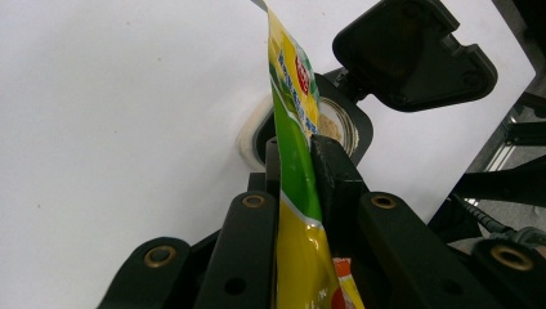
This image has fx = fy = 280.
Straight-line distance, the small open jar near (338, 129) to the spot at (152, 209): 17 centimetres.
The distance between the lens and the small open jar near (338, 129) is 21 centimetres.
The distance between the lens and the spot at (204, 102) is 25 centimetres.
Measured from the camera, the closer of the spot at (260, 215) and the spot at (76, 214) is the spot at (260, 215).
